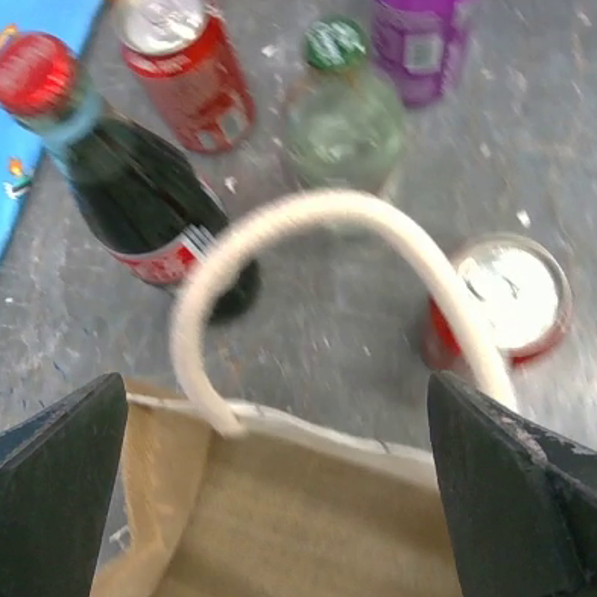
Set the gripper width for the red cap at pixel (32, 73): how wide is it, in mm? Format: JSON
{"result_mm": 27}
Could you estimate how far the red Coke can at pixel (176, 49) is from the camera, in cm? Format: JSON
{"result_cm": 32.9}
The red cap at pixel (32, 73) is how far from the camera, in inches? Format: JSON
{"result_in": 7.0}
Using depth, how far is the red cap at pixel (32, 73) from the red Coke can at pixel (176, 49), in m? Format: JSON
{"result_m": 0.168}
